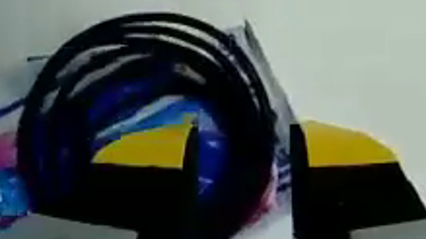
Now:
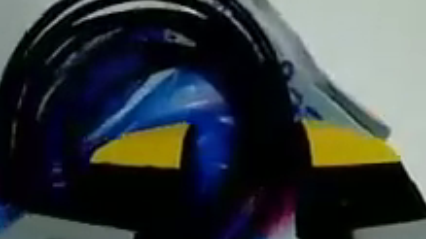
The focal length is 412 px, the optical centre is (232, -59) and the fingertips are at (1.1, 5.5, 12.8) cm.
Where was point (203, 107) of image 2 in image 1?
[202, 131]
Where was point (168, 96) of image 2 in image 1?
[172, 116]
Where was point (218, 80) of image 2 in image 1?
[219, 117]
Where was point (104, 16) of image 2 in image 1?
[131, 42]
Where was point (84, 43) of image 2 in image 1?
[105, 64]
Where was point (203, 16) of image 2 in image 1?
[213, 59]
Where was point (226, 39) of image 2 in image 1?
[233, 87]
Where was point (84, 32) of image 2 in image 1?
[107, 55]
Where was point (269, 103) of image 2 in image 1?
[257, 143]
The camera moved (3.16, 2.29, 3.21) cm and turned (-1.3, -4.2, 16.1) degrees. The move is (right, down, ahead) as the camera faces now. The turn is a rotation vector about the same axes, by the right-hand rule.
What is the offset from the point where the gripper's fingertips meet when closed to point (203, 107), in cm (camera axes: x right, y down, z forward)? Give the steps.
Match in image 1: (202, 131)
Lens distortion: noticeable, but triangulation still works here
Without the rotation = (202, 131) rotated by (1.3, 4.2, -16.1) degrees = (284, 117)
Disparity in x = 284 - 203 = 81 px
Pixels from centre = 284 - 232 = 52 px
Depth = (focal length * move right - pixels from centre * move ahead) / disparity = (412 * 3.16 - 52 * 3.21) / 81 = (1301.92 - 166.92) / 81 = 1135 / 81 = 14.0 cm
Right of the camera: about -1.1 cm
Down from the camera: about 6.0 cm
Offset = (right, down, depth) - fingertips = (-1.1, 6.0, 14.0) - (1.1, 5.5, 12.8) = (-2.2, 0.5, 1.2) cm
Would the fingertips close on that exact spot? maybe
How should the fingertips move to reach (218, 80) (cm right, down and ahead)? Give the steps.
Match in image 1: (219, 117)
Lens distortion: noticeable, but triangulation still works here
Without the rotation = (219, 117) rotated by (1.3, 4.2, -16.1) degrees = (297, 99)
Disparity in x = 297 - 218 = 79 px
Pixels from centre = 297 - 232 = 65 px
Depth = (focal length * move right - pixels from centre * move ahead) / disparity = (412 * 3.16 - 65 * 3.21) / 79 = (1301.92 - 208.65) / 79 = 1093.27 / 79 = 13.8 cm
Right of the camera: about -0.5 cm
Down from the camera: about 4.9 cm
Offset = (right, down, depth) - fingertips = (-0.5, 4.9, 13.8) - (1.1, 5.5, 12.8) = (-1.6, -0.6, 1.0) cm
Would the fingertips close on that exact spot? maybe
